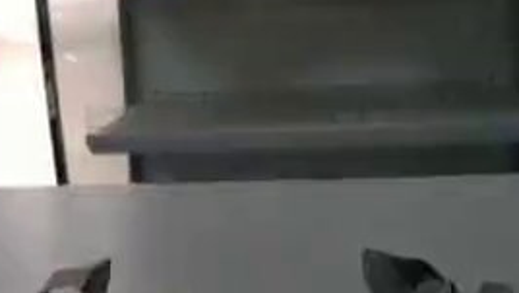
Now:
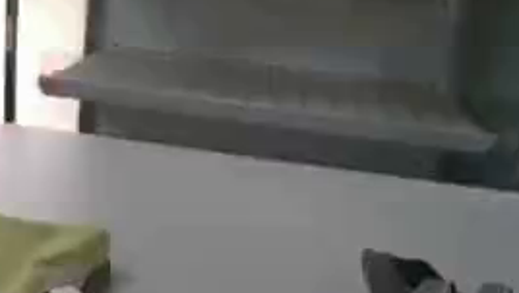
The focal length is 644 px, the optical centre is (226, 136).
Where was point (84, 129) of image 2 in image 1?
[135, 180]
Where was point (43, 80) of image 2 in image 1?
[90, 140]
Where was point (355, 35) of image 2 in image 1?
[402, 41]
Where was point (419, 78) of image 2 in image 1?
[477, 74]
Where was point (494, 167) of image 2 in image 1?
out of view
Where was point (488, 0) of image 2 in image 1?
out of view
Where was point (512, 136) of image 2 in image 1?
out of view
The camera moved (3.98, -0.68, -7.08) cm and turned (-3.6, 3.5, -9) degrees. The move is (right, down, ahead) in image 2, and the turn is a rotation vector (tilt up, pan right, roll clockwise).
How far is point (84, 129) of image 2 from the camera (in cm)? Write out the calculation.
Match in image 1: (135, 180)
Lens distortion: small
Without the rotation = (135, 180) rotated by (3.6, -3.5, 9) degrees = (92, 122)
Disparity in x = 92 - 84 = 8 px, too small to triangulate
Estimated depth ≈ 167.4 cm
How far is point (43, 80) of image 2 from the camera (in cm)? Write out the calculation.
Match in image 1: (90, 140)
Lens distortion: small
Without the rotation = (90, 140) rotated by (3.6, -3.5, 9) degrees = (52, 75)
Disparity in x = 52 - 43 = 9 px, too small to triangulate
Estimated depth ≈ 130.7 cm
